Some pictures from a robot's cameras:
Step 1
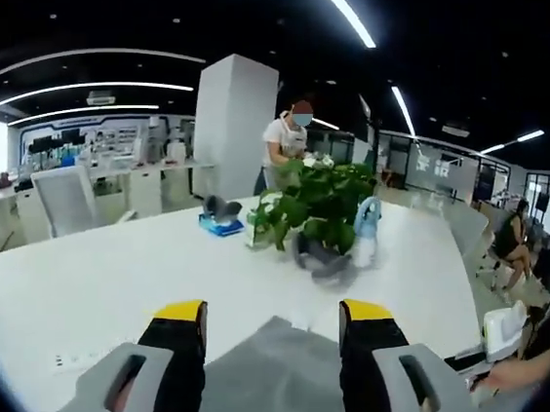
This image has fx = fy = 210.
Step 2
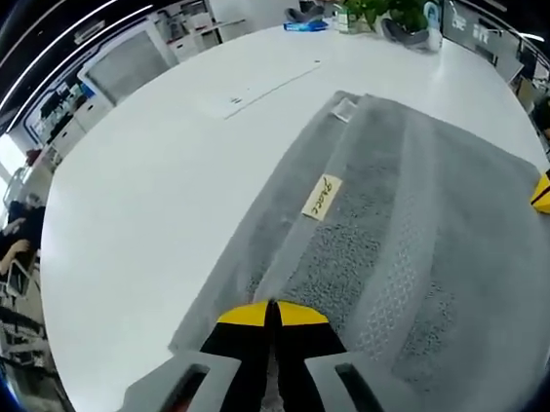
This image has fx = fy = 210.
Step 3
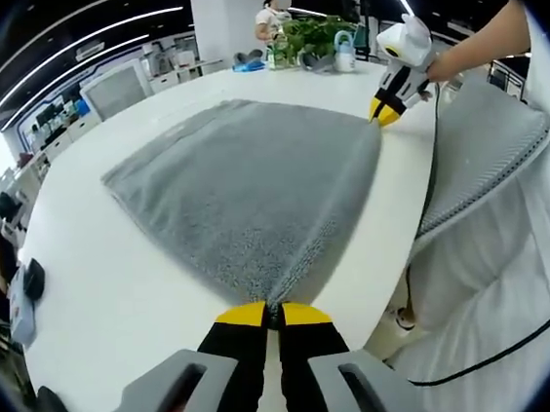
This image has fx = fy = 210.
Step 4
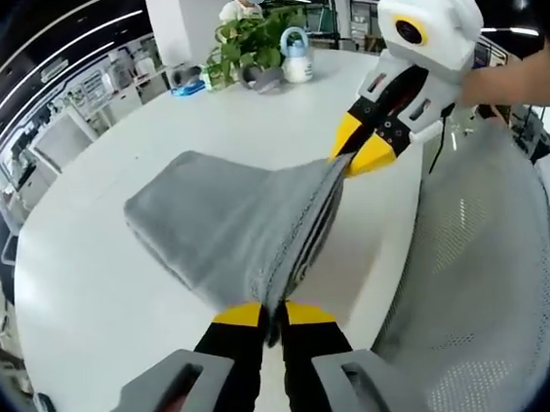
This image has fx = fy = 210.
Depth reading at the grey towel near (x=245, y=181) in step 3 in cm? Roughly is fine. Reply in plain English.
Roughly 20 cm.
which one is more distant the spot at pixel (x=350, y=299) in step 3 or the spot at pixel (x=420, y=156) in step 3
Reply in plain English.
The spot at pixel (x=420, y=156) in step 3 is the more distant one.
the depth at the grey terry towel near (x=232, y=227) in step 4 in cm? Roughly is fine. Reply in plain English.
26 cm or so.
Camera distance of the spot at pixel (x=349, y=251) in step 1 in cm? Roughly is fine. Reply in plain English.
Depth: 56 cm.
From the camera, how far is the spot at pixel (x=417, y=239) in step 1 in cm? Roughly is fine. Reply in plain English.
79 cm.
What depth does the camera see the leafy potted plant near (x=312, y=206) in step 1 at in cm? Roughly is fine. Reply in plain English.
53 cm from the camera.
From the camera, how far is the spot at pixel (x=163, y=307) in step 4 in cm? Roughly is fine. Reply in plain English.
Its depth is about 20 cm.
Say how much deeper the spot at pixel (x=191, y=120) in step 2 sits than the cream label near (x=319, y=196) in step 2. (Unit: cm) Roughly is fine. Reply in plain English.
13 cm.
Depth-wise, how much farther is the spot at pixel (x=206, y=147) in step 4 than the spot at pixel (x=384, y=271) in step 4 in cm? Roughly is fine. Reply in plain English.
About 21 cm.
